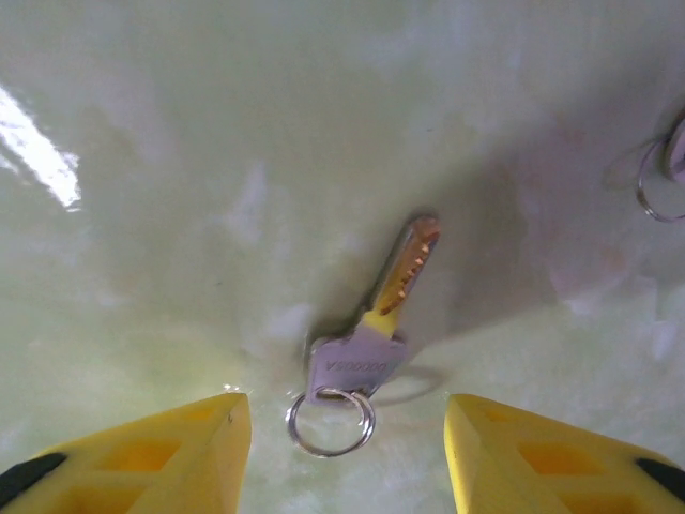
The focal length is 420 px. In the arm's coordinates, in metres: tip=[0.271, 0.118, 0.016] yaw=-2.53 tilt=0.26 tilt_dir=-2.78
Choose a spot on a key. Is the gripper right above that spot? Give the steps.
Key: pixel (380, 322)
Going straight down, the gripper lands at: (343, 376)
Gap right in the picture ≈ 0.008 m
Gap up in the picture ≈ 0.015 m
Picture right, in the arm's axes = (cos(yaw), sin(yaw)) = (cos(-2.53), sin(-2.53)) = (-0.819, -0.574)
Picture up, in the arm's axes = (-sin(yaw), cos(yaw)) = (0.574, -0.819)
Move = gap right × picture right + gap up × picture up = 0.008 × (-0.819, -0.574) + 0.015 × (0.574, -0.819) = (0.002, -0.017) m
Goal = tip + move = (0.271, 0.118) + (0.002, -0.017) = (0.273, 0.101) m
Length of the move = √(0.002² + (-0.017)²) = 0.017 m
Lined up (within 0.02 m)? 0.017 < 0.02, so yes
